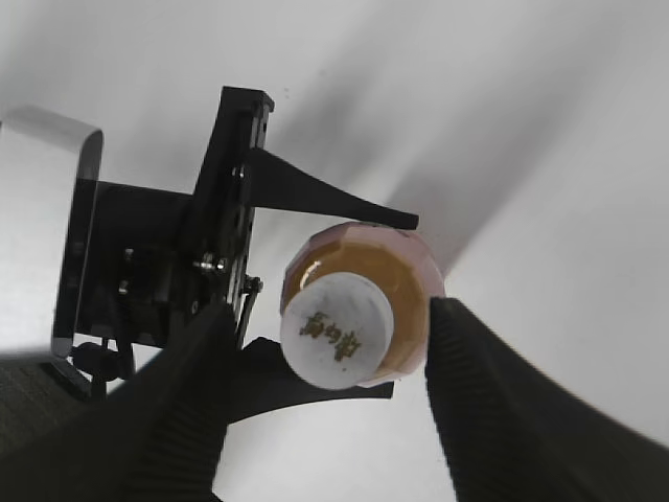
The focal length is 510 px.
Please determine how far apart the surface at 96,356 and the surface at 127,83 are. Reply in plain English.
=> They're about 251 millimetres apart.
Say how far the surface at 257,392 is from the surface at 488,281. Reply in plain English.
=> Close to 188 millimetres.
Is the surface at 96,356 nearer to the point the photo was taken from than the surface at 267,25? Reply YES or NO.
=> YES.
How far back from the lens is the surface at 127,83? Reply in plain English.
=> Looks like 393 millimetres.
